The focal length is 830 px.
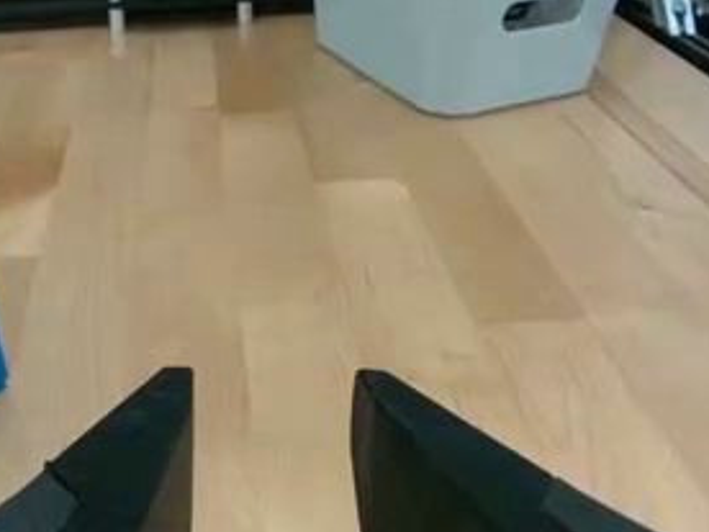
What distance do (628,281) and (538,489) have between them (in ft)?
1.085

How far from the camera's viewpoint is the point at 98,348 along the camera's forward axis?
328mm

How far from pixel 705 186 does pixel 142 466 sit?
44.4 cm

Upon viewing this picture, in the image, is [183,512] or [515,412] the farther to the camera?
[515,412]

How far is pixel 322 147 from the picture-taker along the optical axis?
1.618 ft

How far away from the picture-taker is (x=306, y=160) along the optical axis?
47.9cm

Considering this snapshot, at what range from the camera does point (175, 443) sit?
81 mm

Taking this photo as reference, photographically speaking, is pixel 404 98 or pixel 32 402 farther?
pixel 404 98

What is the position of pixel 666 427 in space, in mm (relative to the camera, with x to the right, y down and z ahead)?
(106, 56, 314)

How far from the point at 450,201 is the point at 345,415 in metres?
0.170

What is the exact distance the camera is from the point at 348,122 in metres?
0.526

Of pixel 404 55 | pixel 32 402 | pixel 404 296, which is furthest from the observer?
pixel 404 55

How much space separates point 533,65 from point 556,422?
28.3 cm

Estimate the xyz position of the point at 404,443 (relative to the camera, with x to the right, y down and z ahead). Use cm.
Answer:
(0.5, 1.8, 8.6)

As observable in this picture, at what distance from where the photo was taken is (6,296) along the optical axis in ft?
1.159

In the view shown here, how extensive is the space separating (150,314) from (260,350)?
5.3 centimetres

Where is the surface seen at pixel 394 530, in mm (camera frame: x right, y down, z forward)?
(4, 28, 91)

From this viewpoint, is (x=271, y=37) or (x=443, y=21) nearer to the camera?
(x=443, y=21)

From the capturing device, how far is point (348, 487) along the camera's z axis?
0.279m

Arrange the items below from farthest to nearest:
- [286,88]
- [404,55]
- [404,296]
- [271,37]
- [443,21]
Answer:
[271,37] → [286,88] → [404,55] → [443,21] → [404,296]

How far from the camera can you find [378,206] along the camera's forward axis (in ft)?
1.430

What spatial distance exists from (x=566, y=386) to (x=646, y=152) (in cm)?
22.0

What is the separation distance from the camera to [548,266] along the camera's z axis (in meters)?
0.398
